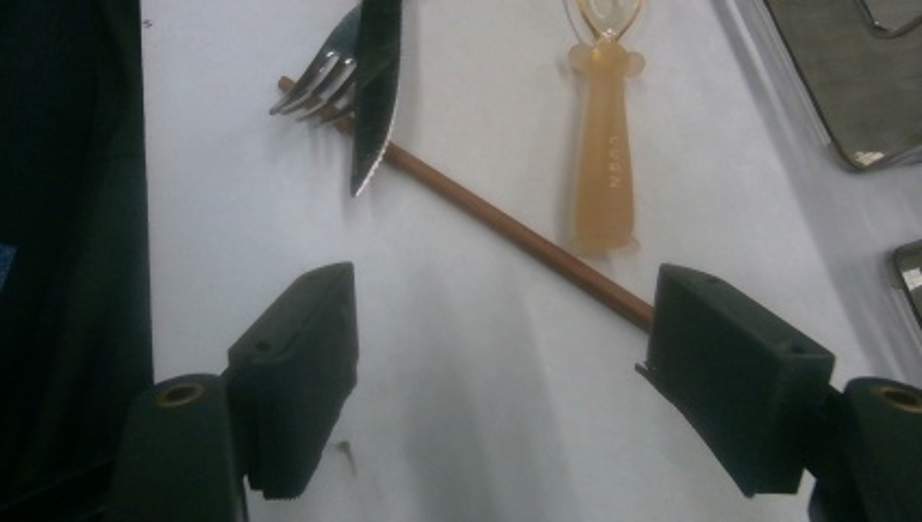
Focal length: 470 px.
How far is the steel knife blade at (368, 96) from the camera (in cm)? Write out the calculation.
Physical size ≈ 1.2 cm
Opposite edges: (354, 96), (394, 98)
Apparent size = √((394 - 354)² + (98 - 96)²) = 40 px
Distance = focal length × physical size / apparent size = 470 × 1.2 / 40 = 14.1 cm
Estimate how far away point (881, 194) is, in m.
0.182
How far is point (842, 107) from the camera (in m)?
0.176
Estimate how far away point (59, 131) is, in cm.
16.3
